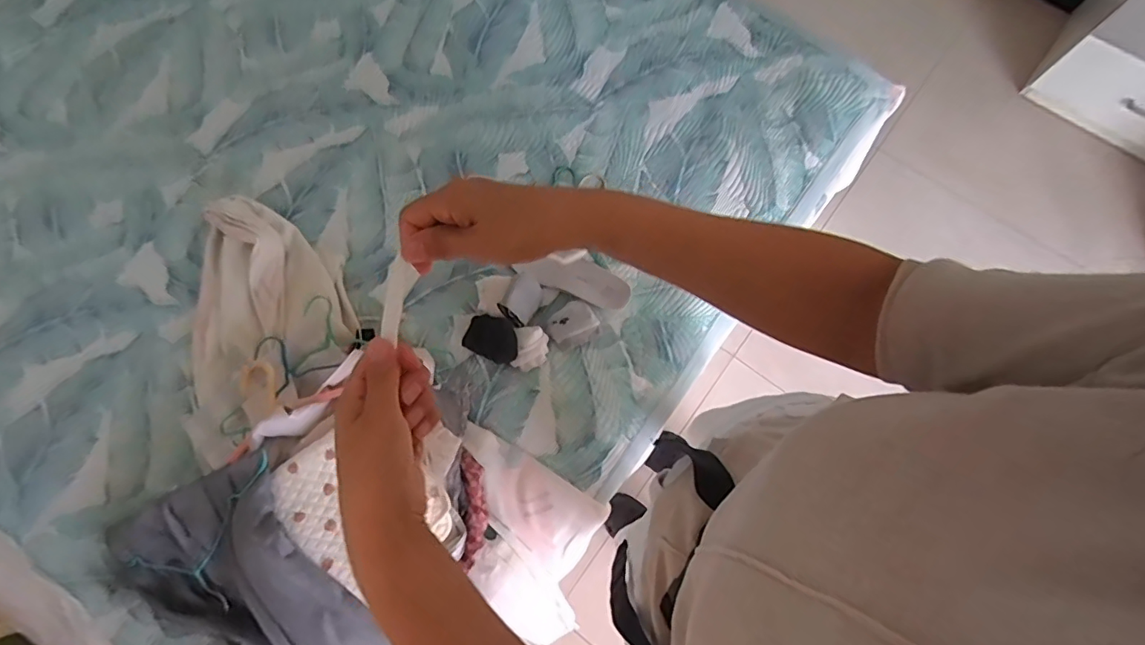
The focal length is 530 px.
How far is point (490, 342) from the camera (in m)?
0.961
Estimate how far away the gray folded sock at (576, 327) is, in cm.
98.6
